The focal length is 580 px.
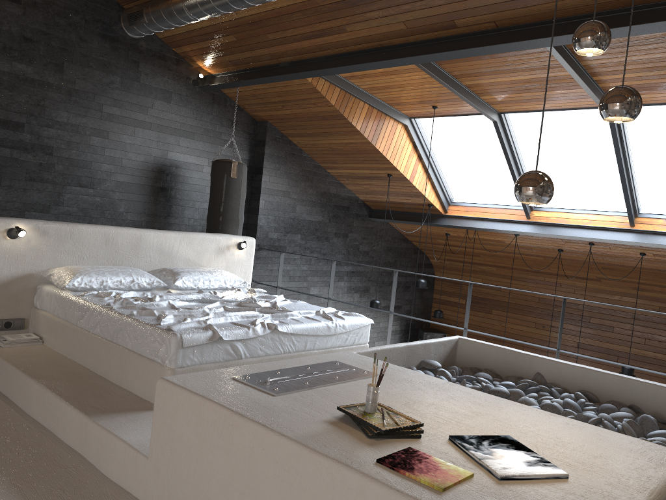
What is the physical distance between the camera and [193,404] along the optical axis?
2365 millimetres

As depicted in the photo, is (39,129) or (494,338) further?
(494,338)

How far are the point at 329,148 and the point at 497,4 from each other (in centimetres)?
388

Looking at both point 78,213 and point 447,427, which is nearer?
point 447,427

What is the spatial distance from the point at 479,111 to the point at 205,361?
15.2 ft

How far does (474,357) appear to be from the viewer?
14.1ft

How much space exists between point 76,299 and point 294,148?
15.4ft

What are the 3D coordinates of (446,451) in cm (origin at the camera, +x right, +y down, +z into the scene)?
(40, 71, 203)

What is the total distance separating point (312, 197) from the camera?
857 cm

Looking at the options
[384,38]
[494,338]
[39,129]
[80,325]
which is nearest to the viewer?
[80,325]

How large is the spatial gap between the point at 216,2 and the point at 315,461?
4.31 meters

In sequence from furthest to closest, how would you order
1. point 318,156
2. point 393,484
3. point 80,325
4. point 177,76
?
1. point 318,156
2. point 177,76
3. point 80,325
4. point 393,484

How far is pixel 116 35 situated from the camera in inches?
248

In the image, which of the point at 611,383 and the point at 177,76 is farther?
the point at 177,76

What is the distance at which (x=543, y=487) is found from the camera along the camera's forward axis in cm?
181

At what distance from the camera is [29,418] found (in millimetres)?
3414

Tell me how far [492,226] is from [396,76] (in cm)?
287

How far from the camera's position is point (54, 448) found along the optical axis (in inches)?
120

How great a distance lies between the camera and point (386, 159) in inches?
299

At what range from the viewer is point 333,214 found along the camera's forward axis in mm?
8961

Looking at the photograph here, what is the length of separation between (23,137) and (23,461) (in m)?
3.86

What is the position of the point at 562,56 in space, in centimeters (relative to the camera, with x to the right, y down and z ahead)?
(197, -165, 495)

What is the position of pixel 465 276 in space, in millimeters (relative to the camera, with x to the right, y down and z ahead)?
(2486, 517, 10831)
